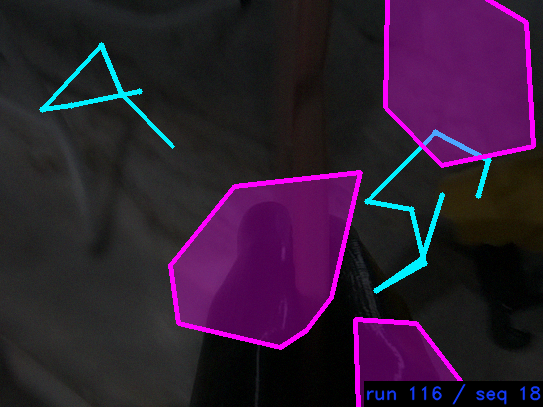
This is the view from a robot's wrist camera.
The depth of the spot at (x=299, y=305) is 60 millimeters.
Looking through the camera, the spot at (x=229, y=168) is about 678 millimeters away.
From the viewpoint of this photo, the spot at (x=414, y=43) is 696 millimeters away.
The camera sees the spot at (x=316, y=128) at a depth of 64 millimeters.
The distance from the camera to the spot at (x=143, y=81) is 712 millimeters.
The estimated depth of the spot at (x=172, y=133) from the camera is 695 millimeters.
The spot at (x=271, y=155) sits 675 millimeters from the camera.
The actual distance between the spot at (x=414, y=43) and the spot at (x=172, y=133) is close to 531 millimeters.
